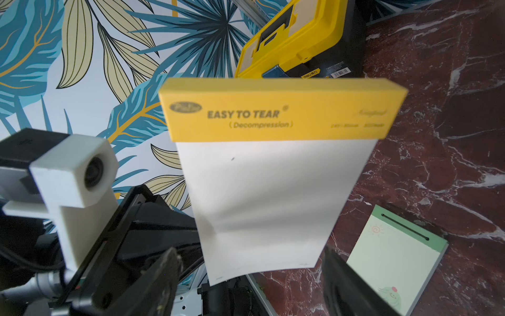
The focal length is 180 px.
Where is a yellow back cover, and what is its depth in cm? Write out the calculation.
Pixel: (213, 109)
Edge pixels: (163, 110), (398, 110)
Apparent size = 398 - 163 = 235 px
True size ≈ 8.9 cm
Depth = focal length · true size / apparent size = 180 · 8.9 / 235 = 6.8 cm
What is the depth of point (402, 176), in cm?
31.4
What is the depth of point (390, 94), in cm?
6.5
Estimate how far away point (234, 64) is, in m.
0.64
